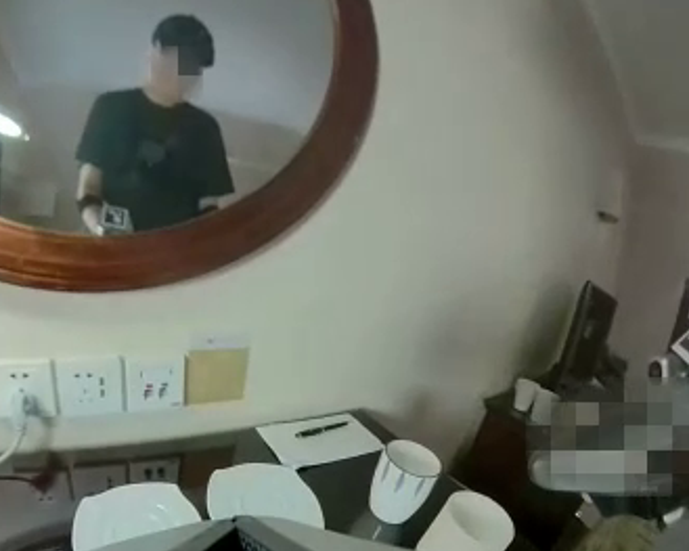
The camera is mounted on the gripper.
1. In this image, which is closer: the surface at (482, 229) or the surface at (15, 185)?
the surface at (15, 185)
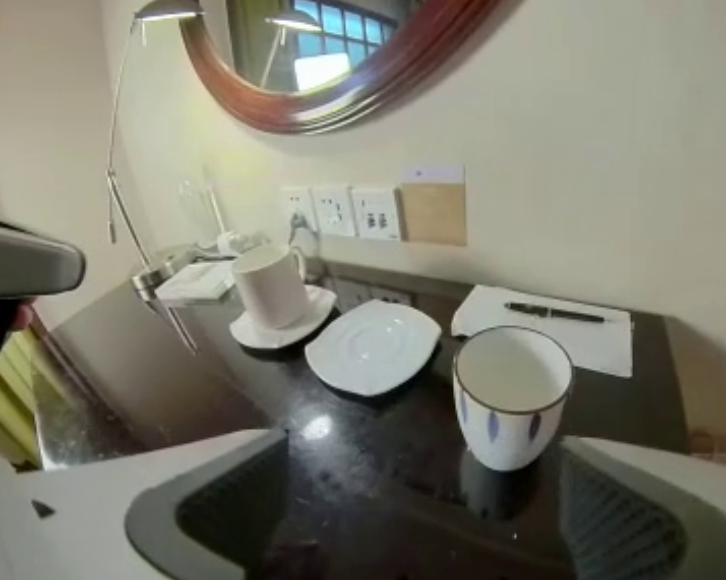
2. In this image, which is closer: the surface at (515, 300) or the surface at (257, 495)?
the surface at (257, 495)
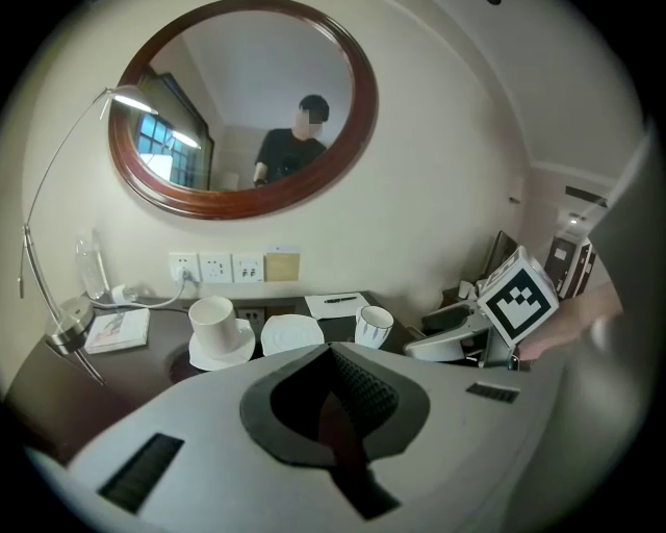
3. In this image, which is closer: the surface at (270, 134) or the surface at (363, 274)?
the surface at (270, 134)
